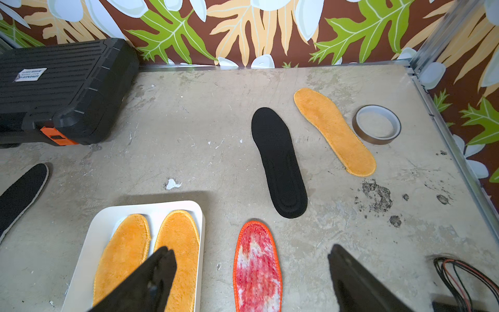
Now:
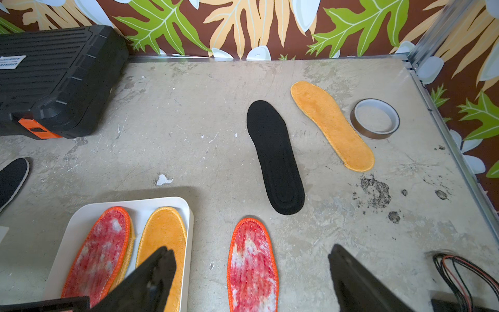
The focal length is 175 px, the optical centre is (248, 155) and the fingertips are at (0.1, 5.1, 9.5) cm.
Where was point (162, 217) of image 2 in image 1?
[175, 220]
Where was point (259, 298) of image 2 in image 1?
[264, 297]
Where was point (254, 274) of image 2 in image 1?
[258, 275]
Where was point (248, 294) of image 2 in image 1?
[253, 294]
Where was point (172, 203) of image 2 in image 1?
[185, 206]
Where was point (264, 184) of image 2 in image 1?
[268, 188]
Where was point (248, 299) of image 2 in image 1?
[254, 299]
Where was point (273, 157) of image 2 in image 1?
[277, 162]
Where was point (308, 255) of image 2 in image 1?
[311, 257]
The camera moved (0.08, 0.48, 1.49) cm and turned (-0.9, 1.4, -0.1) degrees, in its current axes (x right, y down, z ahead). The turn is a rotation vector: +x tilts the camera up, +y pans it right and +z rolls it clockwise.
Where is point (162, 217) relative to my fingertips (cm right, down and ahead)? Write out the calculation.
In image 1: (175, 220)
Lens distortion: small
Corrected for the turn = (175, 220) rotated by (0.9, -1.4, 0.1) degrees = (170, 217)
Shift in x = 170 - 162 = 8 px, too small to triangulate
Depth by eye: about 28.7 cm
Right of the camera: about -14.1 cm
Down from the camera: about 9.4 cm
From the fingertips = (right, down, depth) - fingertips = (-14.1, 9.4, 28.7) - (0.1, 5.1, 9.5) = (-14.2, 4.3, 19.2) cm
Is that point where the fingertips would close? no
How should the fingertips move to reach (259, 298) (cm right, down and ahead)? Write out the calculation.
In image 1: (264, 297)
Lens distortion: small
Corrected for the turn = (264, 297) rotated by (0.9, -1.4, 0.1) degrees = (259, 292)
Shift in y = 292 - 298 = -6 px, too small to triangulate
Depth by eye: about 24.1 cm
Right of the camera: about 1.5 cm
Down from the camera: about 18.3 cm
From the fingertips = (right, down, depth) - fingertips = (1.5, 18.3, 24.1) - (0.1, 5.1, 9.5) = (1.4, 13.2, 14.6) cm
Is that point where the fingertips would close? no
